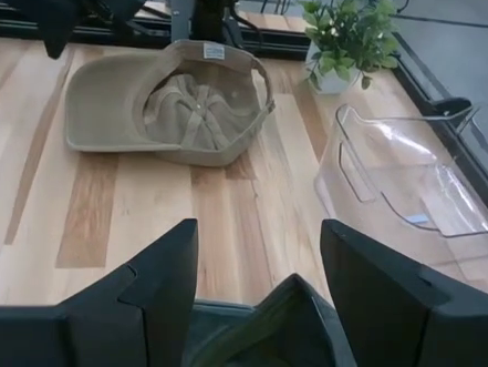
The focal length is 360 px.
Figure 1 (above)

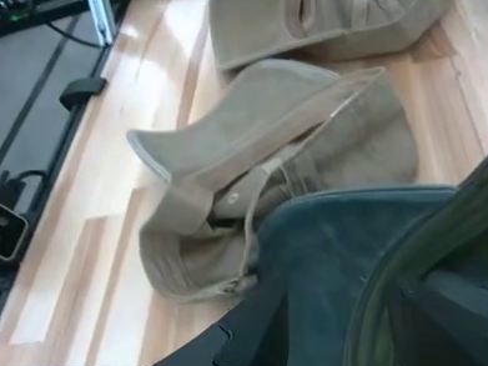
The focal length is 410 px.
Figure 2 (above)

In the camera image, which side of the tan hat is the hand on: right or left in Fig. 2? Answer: left
